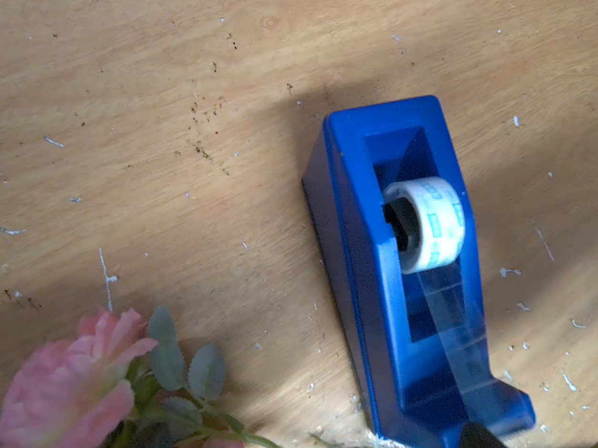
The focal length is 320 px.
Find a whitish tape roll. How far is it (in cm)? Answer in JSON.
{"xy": [425, 203], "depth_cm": 12.7}
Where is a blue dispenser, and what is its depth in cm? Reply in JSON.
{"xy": [412, 319], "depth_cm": 14.2}
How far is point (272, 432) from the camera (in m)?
0.170
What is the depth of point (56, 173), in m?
0.172
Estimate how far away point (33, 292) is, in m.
0.160
